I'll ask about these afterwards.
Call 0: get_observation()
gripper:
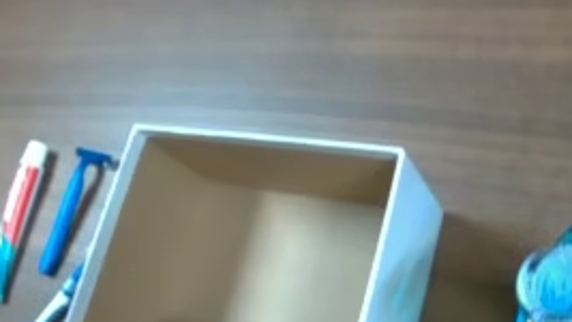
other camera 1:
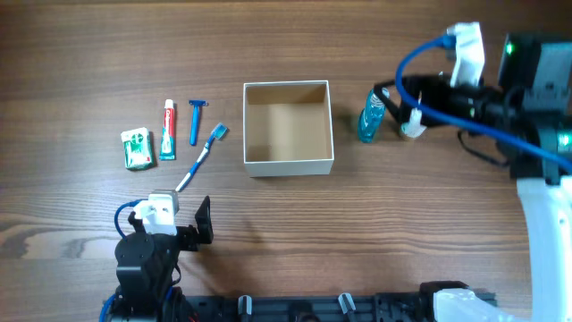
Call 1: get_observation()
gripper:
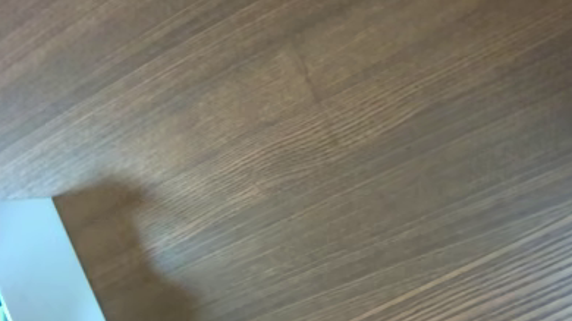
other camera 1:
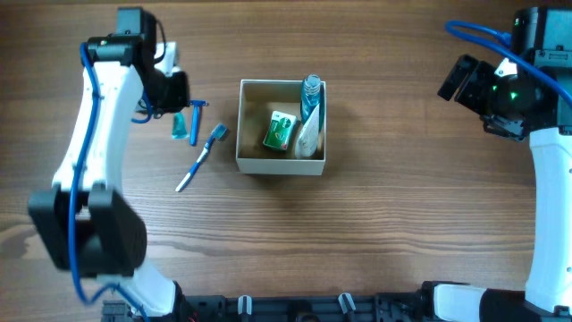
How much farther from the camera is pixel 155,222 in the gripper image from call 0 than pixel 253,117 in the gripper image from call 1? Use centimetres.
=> 8.8 centimeters.
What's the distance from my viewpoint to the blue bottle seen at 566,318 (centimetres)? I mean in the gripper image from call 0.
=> Around 24.6 centimeters.
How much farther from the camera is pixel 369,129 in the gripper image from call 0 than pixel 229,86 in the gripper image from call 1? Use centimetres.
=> 10.1 centimeters.
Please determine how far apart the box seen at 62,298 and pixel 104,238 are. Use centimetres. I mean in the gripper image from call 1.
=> Around 6.3 centimeters.
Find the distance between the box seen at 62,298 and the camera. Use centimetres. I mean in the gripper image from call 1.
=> Around 36.8 centimeters.
